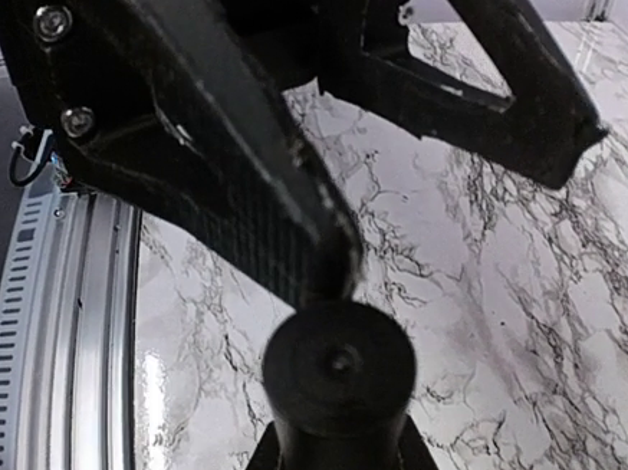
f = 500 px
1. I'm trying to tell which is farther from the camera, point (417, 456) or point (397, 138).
point (397, 138)
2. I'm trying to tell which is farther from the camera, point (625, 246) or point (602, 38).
point (602, 38)
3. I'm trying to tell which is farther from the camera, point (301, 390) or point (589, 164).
point (589, 164)
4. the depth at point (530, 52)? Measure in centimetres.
6.8
